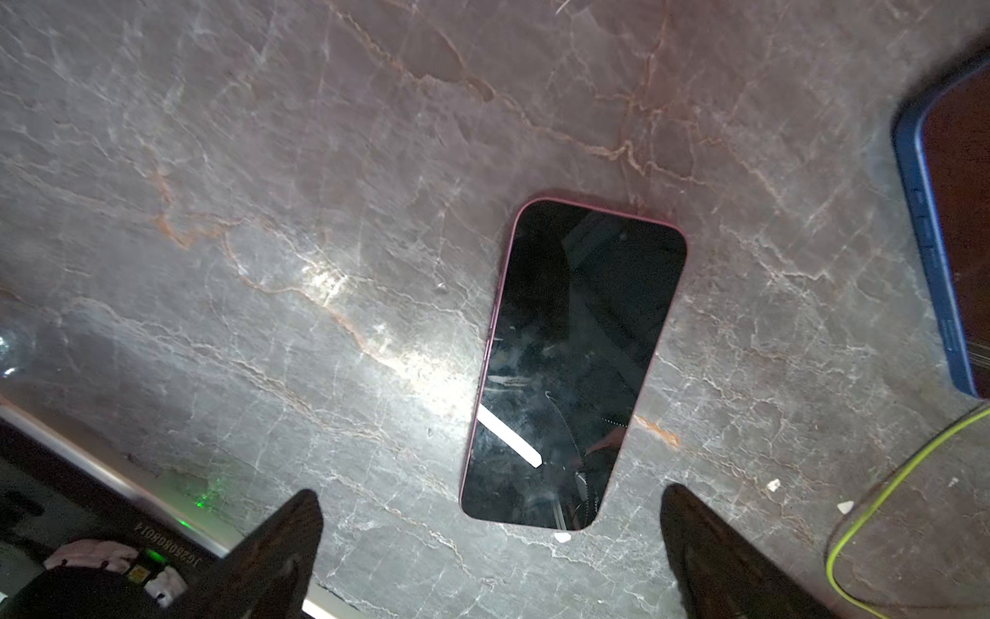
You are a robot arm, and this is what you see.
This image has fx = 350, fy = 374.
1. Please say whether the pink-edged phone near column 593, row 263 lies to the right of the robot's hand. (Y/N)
Y.
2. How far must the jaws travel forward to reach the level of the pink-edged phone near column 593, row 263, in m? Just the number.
0.067
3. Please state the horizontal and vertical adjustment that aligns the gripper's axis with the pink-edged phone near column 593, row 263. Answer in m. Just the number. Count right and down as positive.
(0.040, -0.041)
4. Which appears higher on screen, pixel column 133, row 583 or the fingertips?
The fingertips.
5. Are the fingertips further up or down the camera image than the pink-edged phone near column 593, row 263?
Down.
